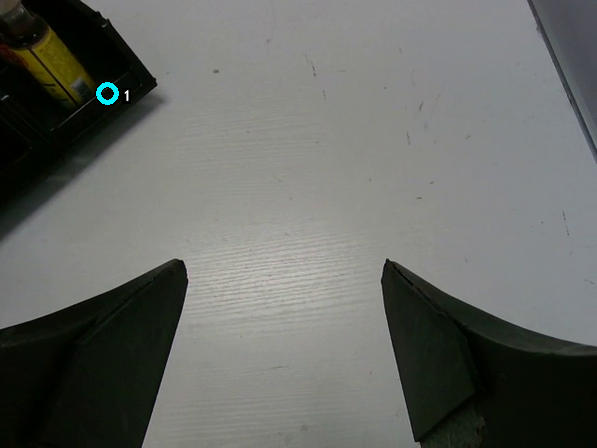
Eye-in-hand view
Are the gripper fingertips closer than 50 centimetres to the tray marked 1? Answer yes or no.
Yes
